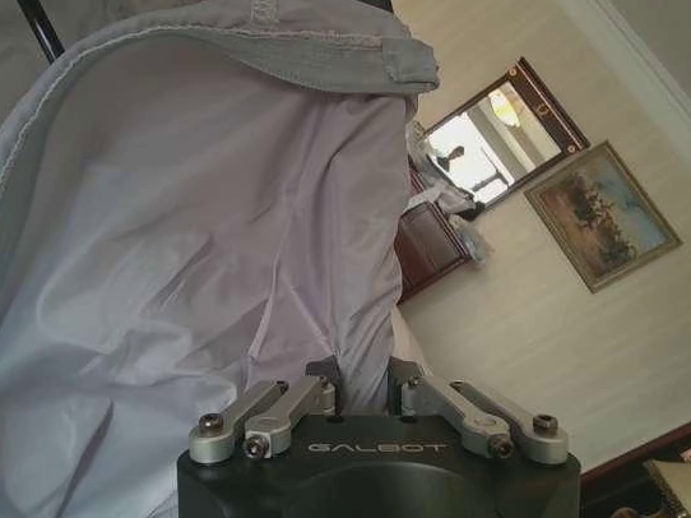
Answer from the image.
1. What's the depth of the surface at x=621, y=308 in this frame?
330.3 cm or so.
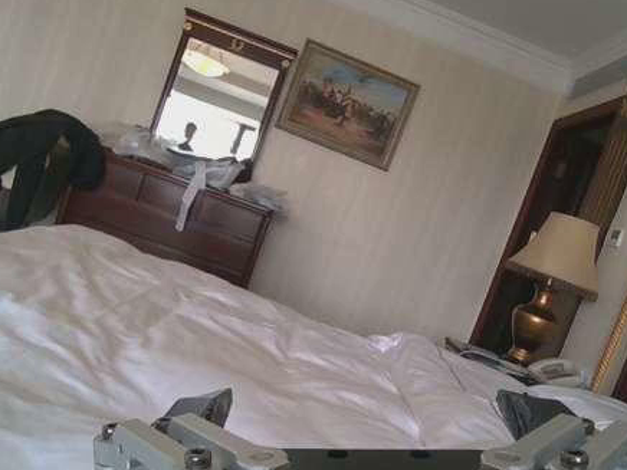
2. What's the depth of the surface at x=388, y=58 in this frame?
385.2 cm or so.
